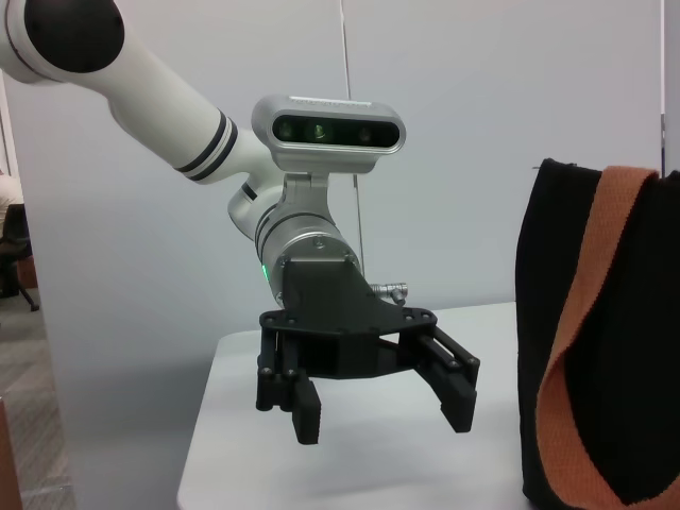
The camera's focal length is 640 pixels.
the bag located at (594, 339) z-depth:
32.0 cm
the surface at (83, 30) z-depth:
42.0 cm
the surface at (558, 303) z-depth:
34.5 cm
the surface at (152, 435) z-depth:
83.4 cm
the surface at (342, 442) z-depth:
50.7 cm
